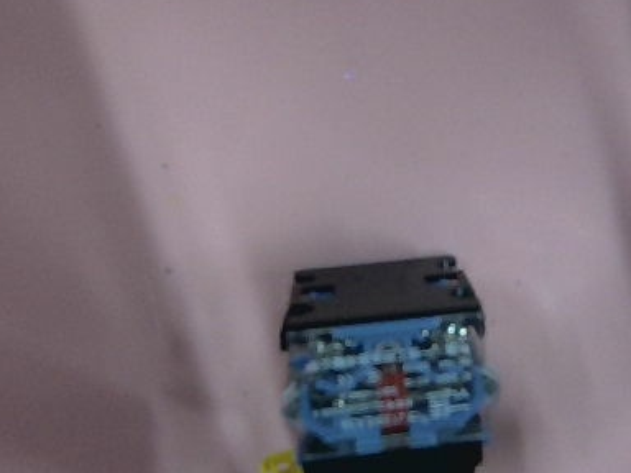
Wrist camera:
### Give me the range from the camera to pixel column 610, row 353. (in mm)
158 millimeters

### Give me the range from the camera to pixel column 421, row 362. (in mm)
124 millimeters

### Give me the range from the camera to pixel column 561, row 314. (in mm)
155 millimeters

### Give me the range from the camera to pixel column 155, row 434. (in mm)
164 millimeters

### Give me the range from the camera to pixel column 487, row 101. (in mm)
141 millimeters

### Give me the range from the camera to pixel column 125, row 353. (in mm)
158 millimeters

